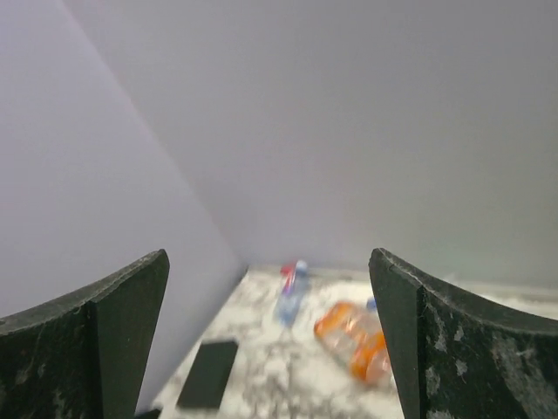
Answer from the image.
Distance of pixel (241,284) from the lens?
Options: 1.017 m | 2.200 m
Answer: 1.017 m
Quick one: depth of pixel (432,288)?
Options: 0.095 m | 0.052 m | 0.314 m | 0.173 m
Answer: 0.095 m
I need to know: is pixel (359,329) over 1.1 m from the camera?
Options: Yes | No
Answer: No
